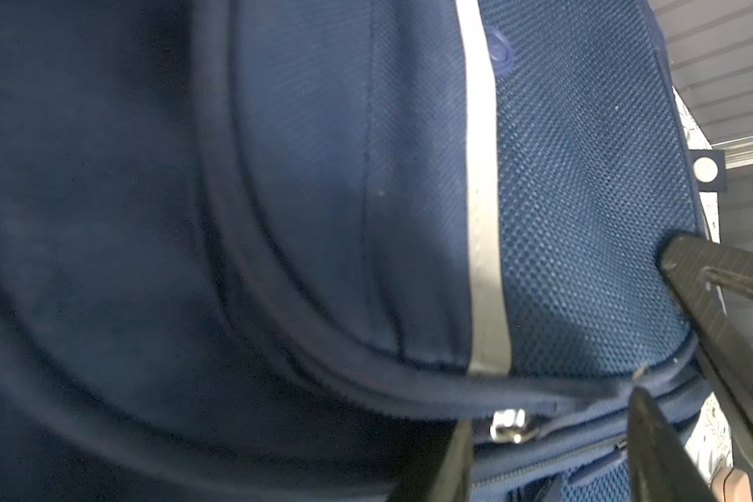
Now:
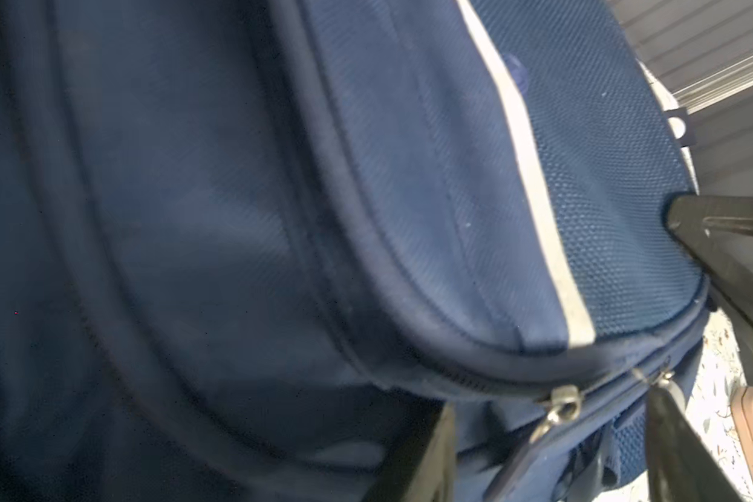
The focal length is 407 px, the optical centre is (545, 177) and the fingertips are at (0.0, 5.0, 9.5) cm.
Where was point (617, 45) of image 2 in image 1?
[648, 65]
